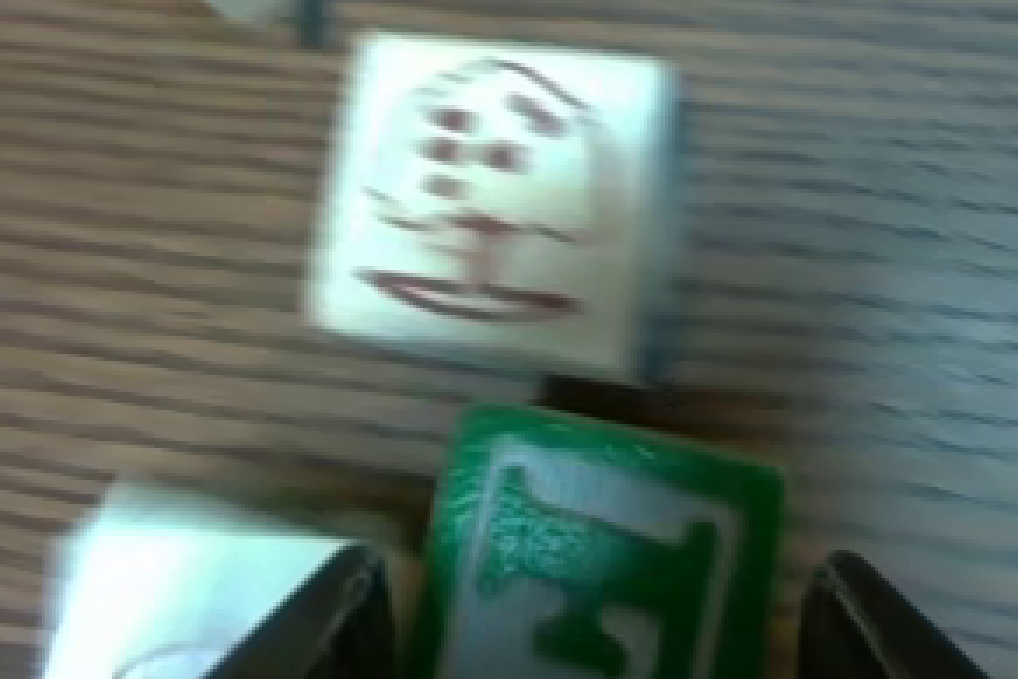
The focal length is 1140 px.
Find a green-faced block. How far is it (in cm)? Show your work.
Location: (606, 526)
Edges: (428, 574), (763, 646)
Apparent size = √((763 − 428)² + (646 − 574)²) = 343 px
Physical size ≈ 2.9 cm
Depth = focal length × physical size ÷ apparent size = 1140 × 2.9 ÷ 343 = 9.6 cm
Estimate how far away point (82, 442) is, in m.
0.137
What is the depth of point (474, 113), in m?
0.107
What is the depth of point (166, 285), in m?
0.140
